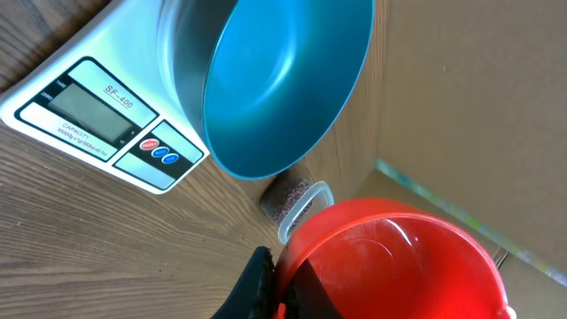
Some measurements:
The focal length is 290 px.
Could you estimate how far the surface at (41, 136) is from the camera in metres? No need to be exact. 0.18m
Could you estimate how far the surface at (130, 185) is from the camera in metres? No need to be exact. 0.27m
Could you estimate how far the surface at (196, 289) is from the camera in metres? No need to be exact. 0.48m
Could you estimate how far the surface at (247, 198) is from the camera in metres? No need to be exact. 0.45m
Could you estimate how far the surface at (437, 182) is from the camera in metres? No need to be exact. 0.79m
